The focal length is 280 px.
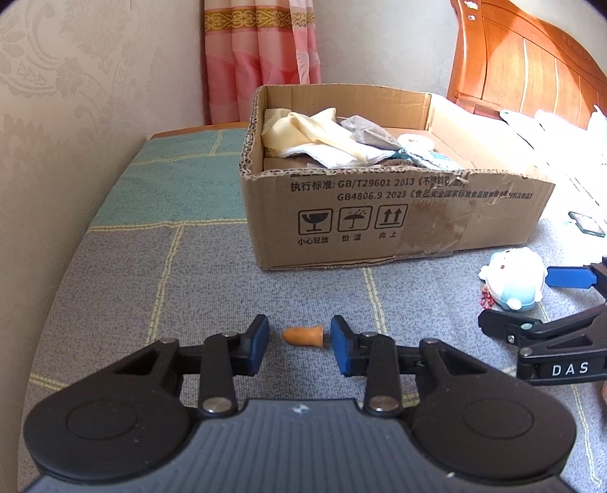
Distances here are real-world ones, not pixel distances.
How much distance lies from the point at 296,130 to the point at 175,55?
41.5cm

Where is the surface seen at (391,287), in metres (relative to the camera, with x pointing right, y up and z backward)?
(0.063, -0.023, -0.188)

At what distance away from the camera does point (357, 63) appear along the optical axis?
0.951m

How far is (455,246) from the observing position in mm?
198

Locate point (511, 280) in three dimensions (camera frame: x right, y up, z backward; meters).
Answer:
(0.143, -0.017, -0.152)

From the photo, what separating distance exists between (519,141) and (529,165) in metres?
0.916

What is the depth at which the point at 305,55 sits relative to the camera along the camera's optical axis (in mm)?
653

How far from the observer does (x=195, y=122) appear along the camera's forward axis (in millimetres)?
616

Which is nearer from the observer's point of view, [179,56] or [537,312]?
[537,312]

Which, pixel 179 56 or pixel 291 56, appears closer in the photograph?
pixel 179 56

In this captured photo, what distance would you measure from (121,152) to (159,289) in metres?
0.250

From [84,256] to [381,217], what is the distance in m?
0.248

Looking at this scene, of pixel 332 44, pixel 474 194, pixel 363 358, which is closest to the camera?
pixel 363 358

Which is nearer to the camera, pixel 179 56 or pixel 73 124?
pixel 73 124

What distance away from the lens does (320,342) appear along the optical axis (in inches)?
6.06

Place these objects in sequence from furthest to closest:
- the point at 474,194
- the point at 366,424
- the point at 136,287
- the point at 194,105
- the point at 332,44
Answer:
1. the point at 332,44
2. the point at 194,105
3. the point at 136,287
4. the point at 474,194
5. the point at 366,424

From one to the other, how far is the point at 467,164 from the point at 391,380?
1.018 ft

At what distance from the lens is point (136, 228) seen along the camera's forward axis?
22.7 centimetres

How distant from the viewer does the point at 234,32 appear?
544 mm

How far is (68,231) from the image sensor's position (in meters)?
0.212

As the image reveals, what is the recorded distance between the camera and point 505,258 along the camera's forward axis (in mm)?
160

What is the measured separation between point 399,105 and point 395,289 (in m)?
0.290

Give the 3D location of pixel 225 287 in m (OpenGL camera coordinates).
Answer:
(-0.050, -0.022, -0.185)
